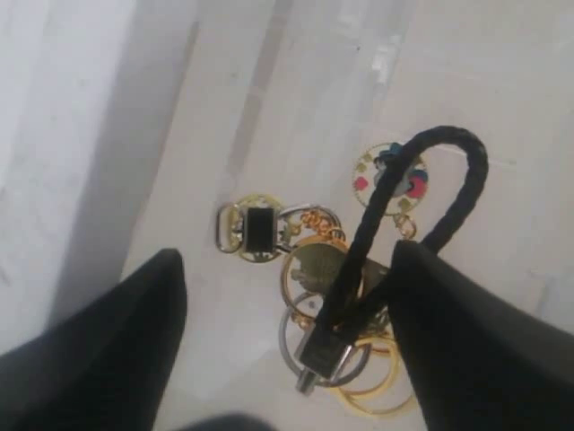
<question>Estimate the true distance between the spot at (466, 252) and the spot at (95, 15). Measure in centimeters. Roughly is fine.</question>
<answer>25</answer>
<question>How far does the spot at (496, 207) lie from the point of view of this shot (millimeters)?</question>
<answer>273</answer>
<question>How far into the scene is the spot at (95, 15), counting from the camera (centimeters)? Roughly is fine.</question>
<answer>9</answer>
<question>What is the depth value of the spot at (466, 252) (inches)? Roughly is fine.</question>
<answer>11</answer>
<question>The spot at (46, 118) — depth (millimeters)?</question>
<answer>93</answer>
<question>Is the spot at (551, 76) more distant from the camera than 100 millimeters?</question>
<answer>yes</answer>
